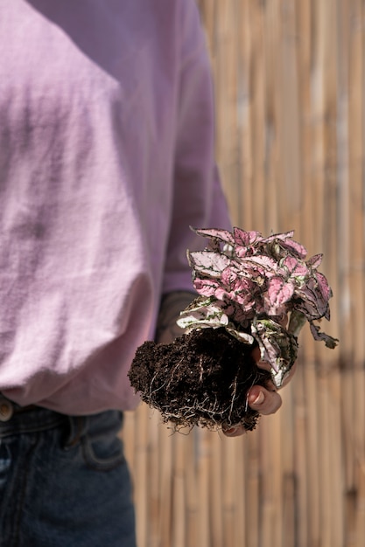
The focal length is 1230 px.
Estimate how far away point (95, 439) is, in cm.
149.2
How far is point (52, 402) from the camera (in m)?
1.428
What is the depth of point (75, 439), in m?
1.458
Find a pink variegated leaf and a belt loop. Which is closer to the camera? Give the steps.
Pink variegated leaf: at (215, 234), depth: about 126.5 cm
Belt loop: at (75, 430), depth: about 145.8 cm
Compare the depths: 126.5 < 145.8
Closer to the camera: pink variegated leaf
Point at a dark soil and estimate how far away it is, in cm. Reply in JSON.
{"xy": [199, 379], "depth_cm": 125.4}
